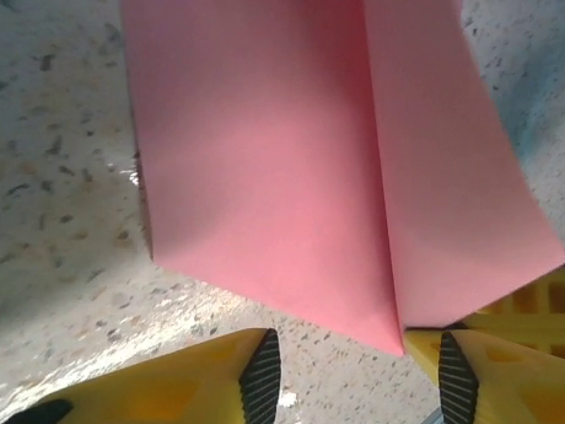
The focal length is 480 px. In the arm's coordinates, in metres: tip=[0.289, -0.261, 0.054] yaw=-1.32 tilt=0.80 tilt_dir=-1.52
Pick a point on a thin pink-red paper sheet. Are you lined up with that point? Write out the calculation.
Thin pink-red paper sheet: pixel (332, 176)
Going straight down, the gripper lands at: (237, 245)
Error right in the picture ≈ 0.032 m
Error up in the picture ≈ 0.006 m
Picture right, in the arm's axes = (cos(yaw), sin(yaw)) = (cos(-1.32), sin(-1.32)) = (0.248, -0.969)
Picture up, in the arm's axes = (-sin(yaw), cos(yaw)) = (0.969, 0.248)
Move = error right × picture right + error up × picture up = 0.032 × (0.248, -0.969) + 0.006 × (0.969, 0.248) = (0.014, -0.030) m
Goal = tip + move = (0.289, -0.261) + (0.014, -0.030) = (0.303, -0.291) m
Distance to move = √(0.014² + (-0.030)²) = 0.033 m
Lined up (within 0.02 m)? 0.033 ≥ 0.02, so no
